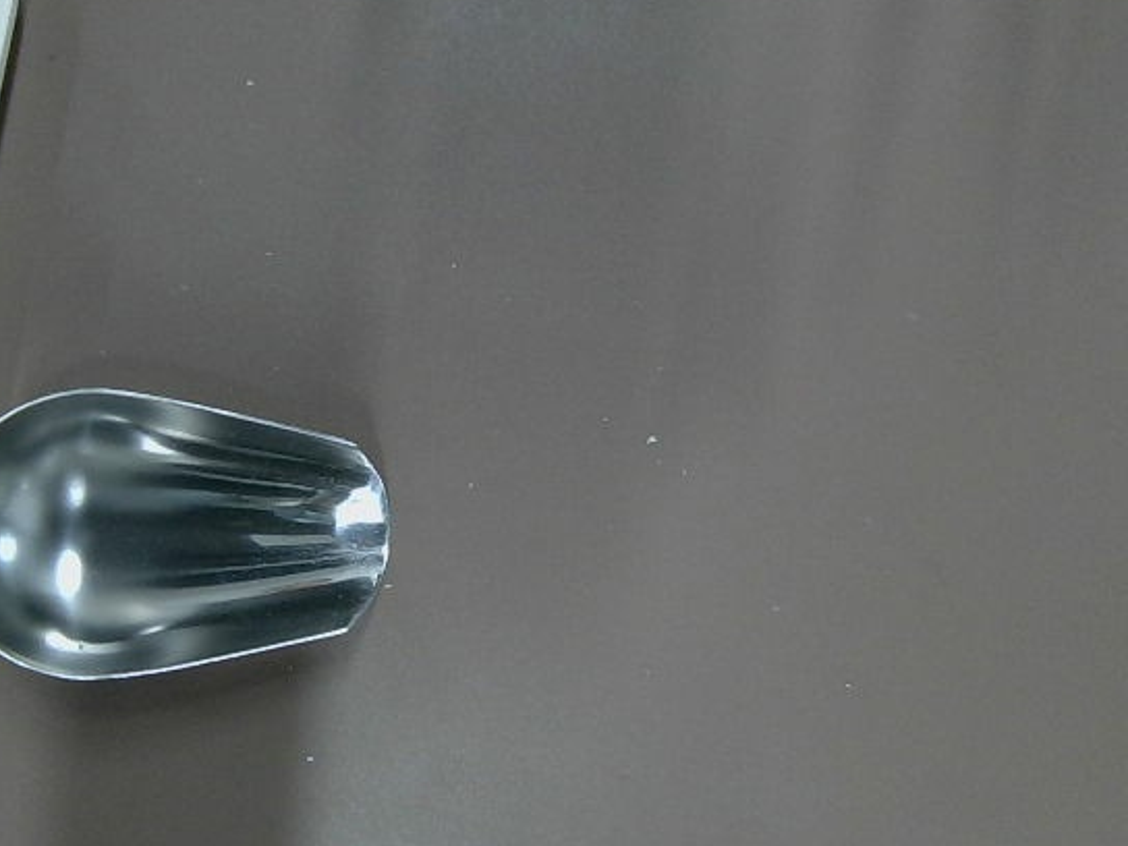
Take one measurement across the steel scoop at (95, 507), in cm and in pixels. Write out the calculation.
True size ~ 9.7 cm
Opposite edges: (95, 390), (95, 677)
Size in pixels = 677 - 390 = 287 px
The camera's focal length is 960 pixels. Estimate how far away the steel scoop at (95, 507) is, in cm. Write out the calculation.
Distance = focal length * true size / size in pixels = 960 * 9.7 / 287 = 32.4 cm
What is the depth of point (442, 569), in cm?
36.5
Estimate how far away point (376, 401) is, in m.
0.36
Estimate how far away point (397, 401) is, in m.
0.36
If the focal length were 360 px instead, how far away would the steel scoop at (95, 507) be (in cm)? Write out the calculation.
Distance = focal length * true size / size in pixels = 360 * 9.7 / 287 = 12.2 cm
